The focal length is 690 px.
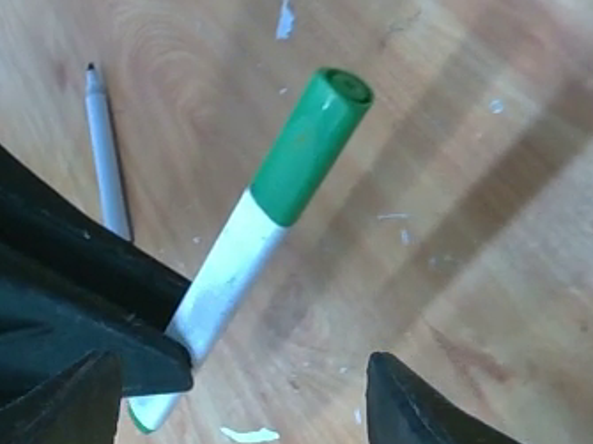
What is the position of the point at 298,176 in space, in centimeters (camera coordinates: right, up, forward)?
(0.0, 0.8, 13.0)

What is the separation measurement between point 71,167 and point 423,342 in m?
0.23

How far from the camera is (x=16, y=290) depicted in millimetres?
156

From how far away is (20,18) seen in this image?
1.263ft

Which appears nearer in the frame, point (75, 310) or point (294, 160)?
point (294, 160)

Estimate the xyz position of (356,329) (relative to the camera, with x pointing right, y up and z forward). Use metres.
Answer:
(0.017, -0.031, 0.194)

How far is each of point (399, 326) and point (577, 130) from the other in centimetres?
6.7

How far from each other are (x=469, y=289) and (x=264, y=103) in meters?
0.09

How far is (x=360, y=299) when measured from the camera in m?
0.19

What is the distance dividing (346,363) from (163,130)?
12.5 cm

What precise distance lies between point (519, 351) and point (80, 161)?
0.794 ft

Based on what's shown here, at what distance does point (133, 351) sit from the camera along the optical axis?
0.533ft

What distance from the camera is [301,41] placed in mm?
208

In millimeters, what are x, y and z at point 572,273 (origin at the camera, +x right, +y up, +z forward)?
(58, -11, 146)

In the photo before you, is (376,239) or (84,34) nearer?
(376,239)

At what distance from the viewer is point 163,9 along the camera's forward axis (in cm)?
26.8

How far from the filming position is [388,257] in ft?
0.61

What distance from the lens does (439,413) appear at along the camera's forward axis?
10.5cm

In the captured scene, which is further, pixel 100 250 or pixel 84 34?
pixel 84 34

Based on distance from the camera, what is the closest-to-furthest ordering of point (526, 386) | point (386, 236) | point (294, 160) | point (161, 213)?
point (294, 160), point (526, 386), point (386, 236), point (161, 213)

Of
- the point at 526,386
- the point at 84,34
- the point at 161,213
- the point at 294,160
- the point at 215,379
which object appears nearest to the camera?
the point at 294,160

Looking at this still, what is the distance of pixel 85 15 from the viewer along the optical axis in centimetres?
32.0
